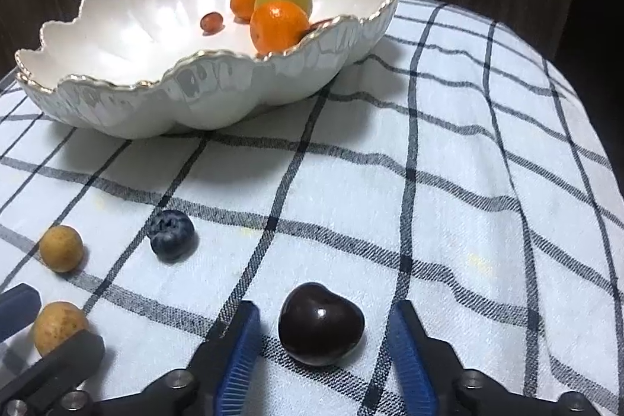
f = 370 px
In this photo, which way should my eyes move to go from the small tan fruit at pixel 60,245 to the blueberry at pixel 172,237, left or right? Answer in JSON. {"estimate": "right"}
A point further along the ray from the blueberry past the small tan fruit at pixel 60,245 lies on which side of the small tan fruit at pixel 60,245, left or right? Answer in JSON. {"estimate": "left"}
Compared with the dark cherry at pixel 320,325, does the blueberry have more room between it and the photo's top edge? Answer in JSON. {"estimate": "no"}
Suppose you stand behind the camera facing the same way. Which shoulder, left or right, is the white scalloped bowl at pixel 133,69 closer to? Answer in JSON. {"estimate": "left"}
